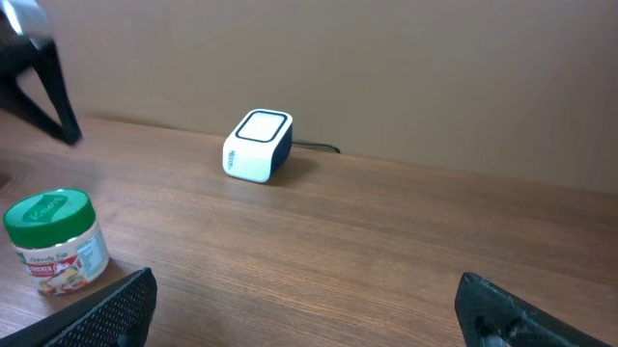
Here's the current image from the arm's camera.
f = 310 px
Operator: Poking the white barcode scanner so it drifts toward the green-lidded jar: right or left side, as the camera sees it? Return JSON.
Robot: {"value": "right"}
Operator: If the green-lidded jar's image x-coordinate (increasing rightward) were mistakenly reported using the white barcode scanner's, would the value be too large or too small? Return JSON.
Robot: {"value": "too large"}
Operator: Suppose you skip the white barcode scanner except when it is farther from the camera than the green-lidded jar. Do you skip the white barcode scanner? Return JSON.
Robot: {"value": "no"}
Operator: If a scanner read this picture from top to bottom, which of the green-lidded jar or the white barcode scanner would get scanned last? Return JSON.
Robot: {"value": "the green-lidded jar"}
Operator: Would a stick that only spans the distance from the camera to the green-lidded jar be long enough to touch the white barcode scanner from the camera? Return JSON.
Robot: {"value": "no"}
